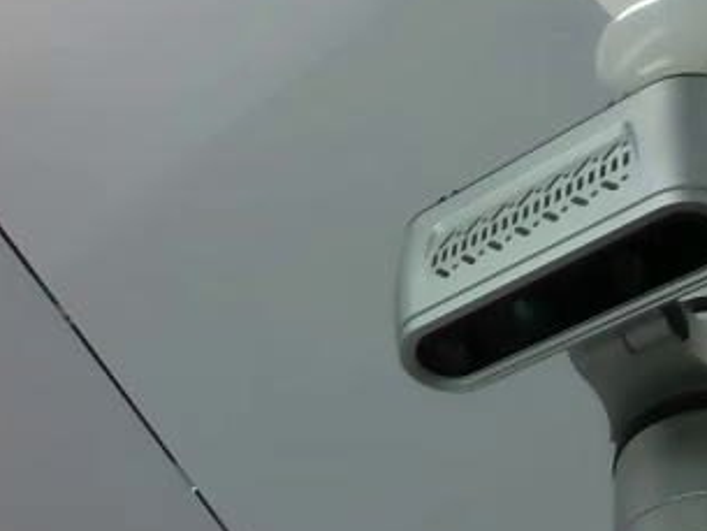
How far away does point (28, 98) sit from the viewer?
0.911 m

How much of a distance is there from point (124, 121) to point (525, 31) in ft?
0.844

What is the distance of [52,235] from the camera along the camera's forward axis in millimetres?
896

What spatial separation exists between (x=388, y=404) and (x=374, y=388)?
13mm

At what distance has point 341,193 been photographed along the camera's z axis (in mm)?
867

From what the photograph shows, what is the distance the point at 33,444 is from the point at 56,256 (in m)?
0.165

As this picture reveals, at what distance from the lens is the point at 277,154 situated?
2.881 feet

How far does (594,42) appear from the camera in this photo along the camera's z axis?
0.844 m

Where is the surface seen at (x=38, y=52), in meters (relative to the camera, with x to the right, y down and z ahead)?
(-0.203, -0.137, 0.913)

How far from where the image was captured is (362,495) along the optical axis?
33.22 inches

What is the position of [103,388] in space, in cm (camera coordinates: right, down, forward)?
(-15.3, 7.5, 85.9)

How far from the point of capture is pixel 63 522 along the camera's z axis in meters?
0.738

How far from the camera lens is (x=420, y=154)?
85.9 centimetres

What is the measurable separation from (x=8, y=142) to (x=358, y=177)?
9.06 inches

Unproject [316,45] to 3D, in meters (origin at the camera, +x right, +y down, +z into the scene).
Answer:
(-0.023, -0.137, 0.880)

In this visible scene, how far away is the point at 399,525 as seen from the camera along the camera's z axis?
32.98 inches

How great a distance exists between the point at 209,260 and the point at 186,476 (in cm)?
13.4

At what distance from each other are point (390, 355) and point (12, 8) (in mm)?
336
